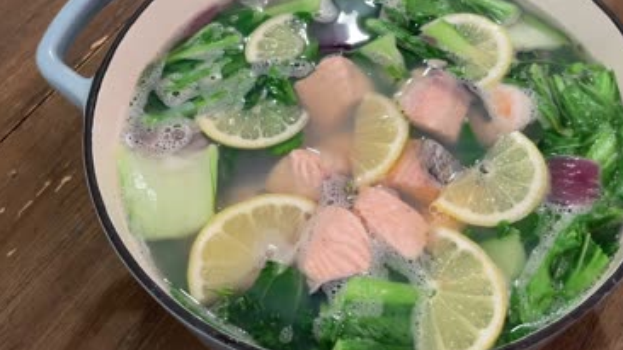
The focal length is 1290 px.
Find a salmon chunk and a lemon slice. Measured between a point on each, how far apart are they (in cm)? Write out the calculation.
Salmon chunk: pixel (332, 92), depth: about 66.8 cm
Lemon slice: pixel (458, 301), depth: about 58.2 cm
Difference in the image plane: about 11.5 cm
Depth difference = 66.8 - 58.2 = 8.6 cm
Straight-line distance = sqrt(difference in the image plane^2 + depth difference^2) = sqrt(11.5^2 + 8.6^2) = 14.4 cm
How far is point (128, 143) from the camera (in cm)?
64.3
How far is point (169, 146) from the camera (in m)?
0.651
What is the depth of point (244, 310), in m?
0.583
